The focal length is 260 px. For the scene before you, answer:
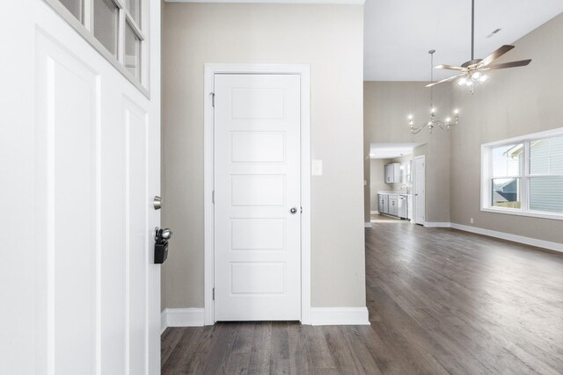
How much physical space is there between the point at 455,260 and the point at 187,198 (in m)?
3.94

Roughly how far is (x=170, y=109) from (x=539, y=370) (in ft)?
10.1

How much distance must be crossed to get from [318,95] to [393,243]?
400 centimetres

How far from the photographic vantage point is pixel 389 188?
12.6 m

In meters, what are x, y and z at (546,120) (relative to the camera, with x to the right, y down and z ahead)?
(4.52, -1.14, 4.47)

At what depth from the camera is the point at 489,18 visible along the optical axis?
4223mm

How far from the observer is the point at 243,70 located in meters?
2.17

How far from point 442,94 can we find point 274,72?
6717mm

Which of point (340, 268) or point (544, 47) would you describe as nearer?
point (340, 268)

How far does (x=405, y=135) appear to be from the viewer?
23.2 feet

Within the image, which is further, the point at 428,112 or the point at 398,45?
the point at 428,112

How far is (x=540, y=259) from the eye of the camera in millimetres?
3891

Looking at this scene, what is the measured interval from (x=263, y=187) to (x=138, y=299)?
1429 millimetres

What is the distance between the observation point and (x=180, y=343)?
1893 mm

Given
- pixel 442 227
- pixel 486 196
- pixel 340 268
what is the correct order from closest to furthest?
pixel 340 268 < pixel 486 196 < pixel 442 227

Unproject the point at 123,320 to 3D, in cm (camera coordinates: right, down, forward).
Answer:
(-46, 39, 76)

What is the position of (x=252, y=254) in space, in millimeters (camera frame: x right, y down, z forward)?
(-246, 558, 2191)

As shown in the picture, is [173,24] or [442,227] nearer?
[173,24]

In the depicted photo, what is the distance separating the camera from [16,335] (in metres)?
0.40

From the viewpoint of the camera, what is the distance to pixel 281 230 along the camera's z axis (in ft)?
7.22

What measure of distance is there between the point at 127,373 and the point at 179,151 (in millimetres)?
1677

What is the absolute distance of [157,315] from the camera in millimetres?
1030

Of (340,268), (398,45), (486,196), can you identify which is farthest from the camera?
(486,196)
